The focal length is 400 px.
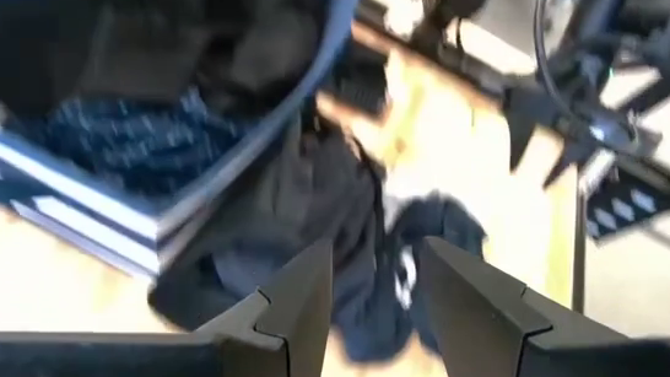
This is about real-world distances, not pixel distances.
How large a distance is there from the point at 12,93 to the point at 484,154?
2.097 ft

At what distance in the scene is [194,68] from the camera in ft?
1.12

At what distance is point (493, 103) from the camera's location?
76.3 cm

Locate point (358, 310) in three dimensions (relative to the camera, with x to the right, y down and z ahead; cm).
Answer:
(2.6, 13.0, 42.6)

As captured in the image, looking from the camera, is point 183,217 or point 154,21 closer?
point 183,217

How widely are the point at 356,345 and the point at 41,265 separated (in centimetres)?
34.3

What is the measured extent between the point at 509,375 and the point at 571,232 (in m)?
0.71

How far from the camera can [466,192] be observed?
2.087 ft

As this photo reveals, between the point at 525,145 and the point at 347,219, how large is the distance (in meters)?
0.24

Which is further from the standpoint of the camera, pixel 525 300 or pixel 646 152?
pixel 646 152

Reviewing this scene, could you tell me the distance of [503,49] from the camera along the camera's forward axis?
0.81 m

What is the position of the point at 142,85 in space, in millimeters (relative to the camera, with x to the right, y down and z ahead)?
(-156, -84, 321)

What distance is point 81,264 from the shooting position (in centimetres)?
41.9

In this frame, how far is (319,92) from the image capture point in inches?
24.90

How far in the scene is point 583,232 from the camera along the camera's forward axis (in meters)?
0.67

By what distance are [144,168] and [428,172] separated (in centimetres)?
44.4

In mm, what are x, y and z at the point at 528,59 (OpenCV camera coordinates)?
(404, -269, 821)

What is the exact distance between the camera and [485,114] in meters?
0.74

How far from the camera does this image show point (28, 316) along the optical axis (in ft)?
1.26

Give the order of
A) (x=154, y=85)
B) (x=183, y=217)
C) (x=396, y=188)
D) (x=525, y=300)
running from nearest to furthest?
(x=525, y=300) → (x=183, y=217) → (x=154, y=85) → (x=396, y=188)

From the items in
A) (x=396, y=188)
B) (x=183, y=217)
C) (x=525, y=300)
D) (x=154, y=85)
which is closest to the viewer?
(x=525, y=300)

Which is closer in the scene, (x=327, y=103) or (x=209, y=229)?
(x=209, y=229)

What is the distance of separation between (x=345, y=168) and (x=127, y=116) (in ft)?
0.68
